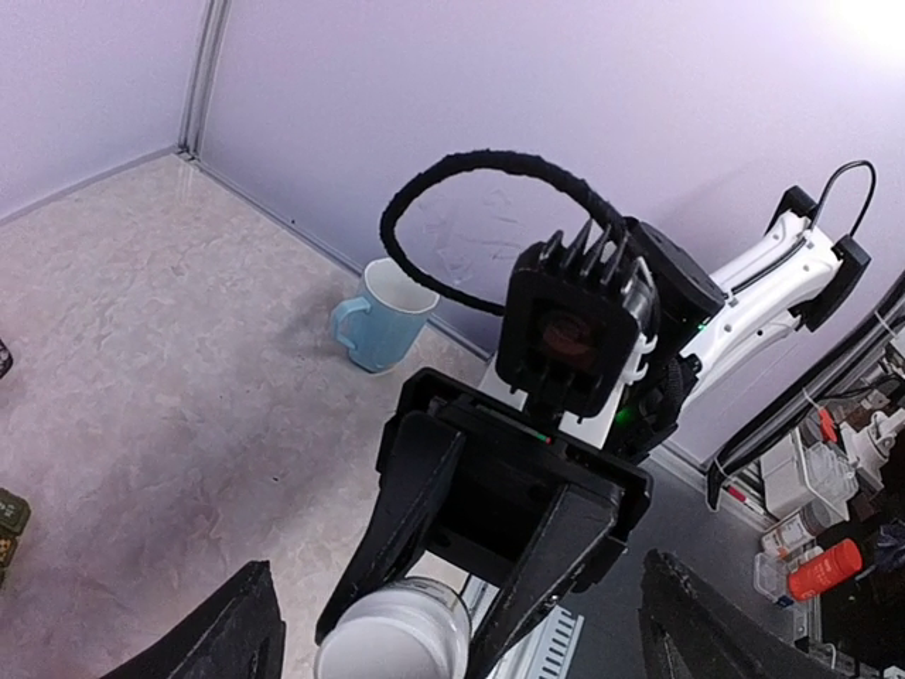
> How far are the fingers' ends from the small white bottle seen at x=406, y=630? Report lengths in mm. Digits only.
16
